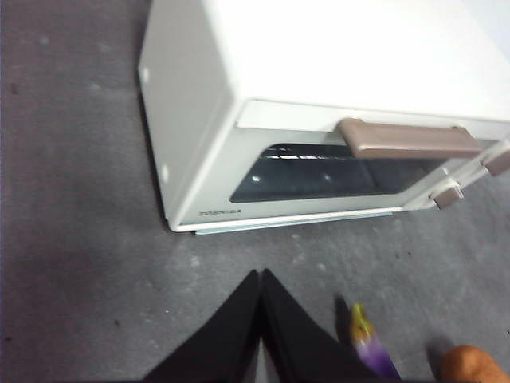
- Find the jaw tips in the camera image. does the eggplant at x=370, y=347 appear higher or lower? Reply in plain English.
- The eggplant at x=370, y=347 is lower in the camera image.
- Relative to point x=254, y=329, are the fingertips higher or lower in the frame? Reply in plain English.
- In the frame, the fingertips appear higher than point x=254, y=329.
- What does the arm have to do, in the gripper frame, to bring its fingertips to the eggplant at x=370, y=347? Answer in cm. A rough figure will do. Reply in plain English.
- In the end effector's own frame, reaching the eggplant at x=370, y=347 takes a move of 11 cm right, 20 cm down and 18 cm forward.
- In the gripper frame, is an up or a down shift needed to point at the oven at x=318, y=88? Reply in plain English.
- In the gripper's frame, the vertical direction toward the oven at x=318, y=88 is up.
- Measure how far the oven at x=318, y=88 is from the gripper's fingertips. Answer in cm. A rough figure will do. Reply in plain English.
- The distance separating the oven at x=318, y=88 from the fingertips is 14 cm.
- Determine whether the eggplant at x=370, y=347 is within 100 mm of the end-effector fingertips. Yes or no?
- No
